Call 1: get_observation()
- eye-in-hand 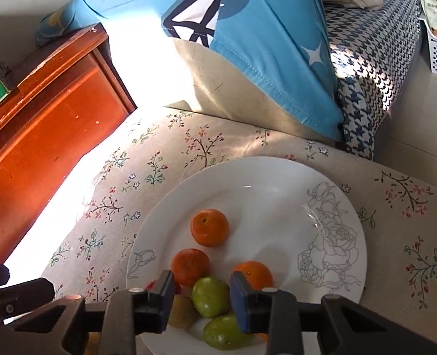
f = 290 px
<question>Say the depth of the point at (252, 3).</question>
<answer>8.2 inches.</answer>
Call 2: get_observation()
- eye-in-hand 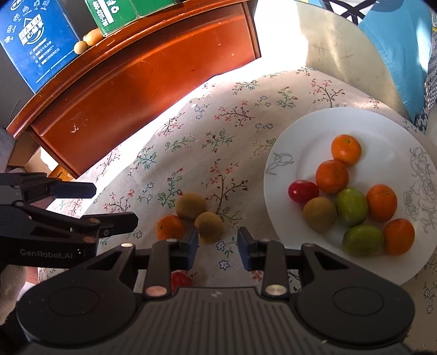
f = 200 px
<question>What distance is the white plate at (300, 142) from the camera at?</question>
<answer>7.9 inches.</answer>
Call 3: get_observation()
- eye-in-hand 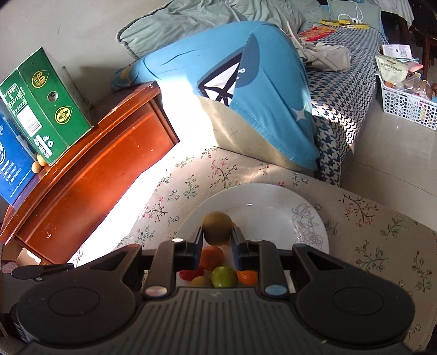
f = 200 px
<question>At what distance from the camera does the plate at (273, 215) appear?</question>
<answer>10.0 inches.</answer>
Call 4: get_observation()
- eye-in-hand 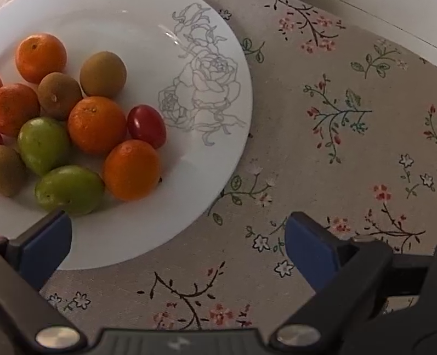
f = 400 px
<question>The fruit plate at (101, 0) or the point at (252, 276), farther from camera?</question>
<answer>The fruit plate at (101, 0).</answer>
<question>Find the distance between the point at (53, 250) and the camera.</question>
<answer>4.2 inches.</answer>
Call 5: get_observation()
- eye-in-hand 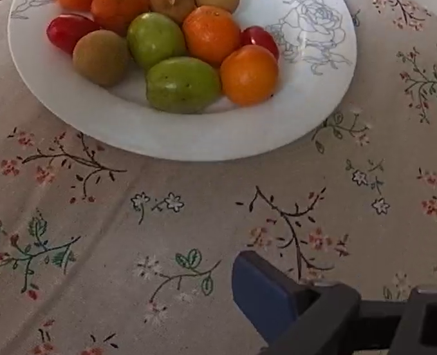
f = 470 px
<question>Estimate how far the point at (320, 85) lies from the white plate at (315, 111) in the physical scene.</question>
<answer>0.8 inches.</answer>
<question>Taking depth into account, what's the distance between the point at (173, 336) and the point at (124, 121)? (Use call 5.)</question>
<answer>4.0 inches.</answer>
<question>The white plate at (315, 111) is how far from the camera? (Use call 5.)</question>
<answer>9.4 inches.</answer>
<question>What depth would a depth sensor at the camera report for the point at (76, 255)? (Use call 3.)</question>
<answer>13.9 inches.</answer>
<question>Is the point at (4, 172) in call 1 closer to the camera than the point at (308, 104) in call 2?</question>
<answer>No.</answer>
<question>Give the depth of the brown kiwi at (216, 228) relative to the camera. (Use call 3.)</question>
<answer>5.5 inches.</answer>
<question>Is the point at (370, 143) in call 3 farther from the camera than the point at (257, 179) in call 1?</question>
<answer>Yes.</answer>
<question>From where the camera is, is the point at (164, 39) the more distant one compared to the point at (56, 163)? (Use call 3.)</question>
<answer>Yes.</answer>
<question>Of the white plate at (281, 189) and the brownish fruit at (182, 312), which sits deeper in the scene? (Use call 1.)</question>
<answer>The white plate.</answer>
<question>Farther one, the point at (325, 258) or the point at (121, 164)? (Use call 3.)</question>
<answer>The point at (121, 164).</answer>
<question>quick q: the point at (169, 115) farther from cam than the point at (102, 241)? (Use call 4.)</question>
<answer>Yes.</answer>
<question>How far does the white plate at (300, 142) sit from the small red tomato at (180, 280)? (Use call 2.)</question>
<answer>7.1 inches.</answer>
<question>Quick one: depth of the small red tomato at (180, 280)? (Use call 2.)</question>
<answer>6.2 inches.</answer>
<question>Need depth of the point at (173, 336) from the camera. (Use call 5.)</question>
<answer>7.4 inches.</answer>
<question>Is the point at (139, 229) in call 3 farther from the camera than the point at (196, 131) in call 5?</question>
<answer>Yes.</answer>
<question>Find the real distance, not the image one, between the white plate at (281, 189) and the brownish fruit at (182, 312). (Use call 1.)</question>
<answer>5.3 inches.</answer>
